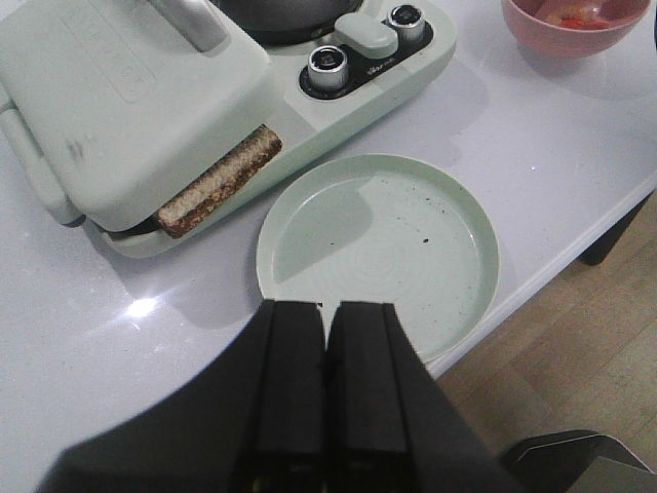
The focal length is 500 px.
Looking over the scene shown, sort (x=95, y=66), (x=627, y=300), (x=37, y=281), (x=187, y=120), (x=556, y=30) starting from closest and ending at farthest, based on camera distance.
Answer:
1. (x=187, y=120)
2. (x=95, y=66)
3. (x=37, y=281)
4. (x=556, y=30)
5. (x=627, y=300)

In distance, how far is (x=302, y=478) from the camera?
0.07 meters

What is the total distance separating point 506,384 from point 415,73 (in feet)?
2.82

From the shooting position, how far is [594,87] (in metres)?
0.48

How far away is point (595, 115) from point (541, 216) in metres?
0.13

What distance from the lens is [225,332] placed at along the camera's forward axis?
382 millimetres

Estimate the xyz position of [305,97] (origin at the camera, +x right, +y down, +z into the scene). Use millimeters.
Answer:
(-20, -105, 418)

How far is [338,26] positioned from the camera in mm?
410

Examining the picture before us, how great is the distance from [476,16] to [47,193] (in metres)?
0.45

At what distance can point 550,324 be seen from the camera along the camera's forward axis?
3.742ft

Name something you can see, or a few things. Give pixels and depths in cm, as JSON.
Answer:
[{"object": "green plate", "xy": [380, 241], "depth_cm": 40.6}]

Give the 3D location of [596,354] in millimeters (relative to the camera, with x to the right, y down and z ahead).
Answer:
(579, 283, 1098)

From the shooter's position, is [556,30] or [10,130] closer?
[10,130]

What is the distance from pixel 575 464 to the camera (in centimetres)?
84.7

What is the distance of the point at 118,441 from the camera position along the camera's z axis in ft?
0.22

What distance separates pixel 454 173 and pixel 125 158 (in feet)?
0.88

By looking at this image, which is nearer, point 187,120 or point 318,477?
point 318,477

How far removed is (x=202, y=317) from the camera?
0.39 m
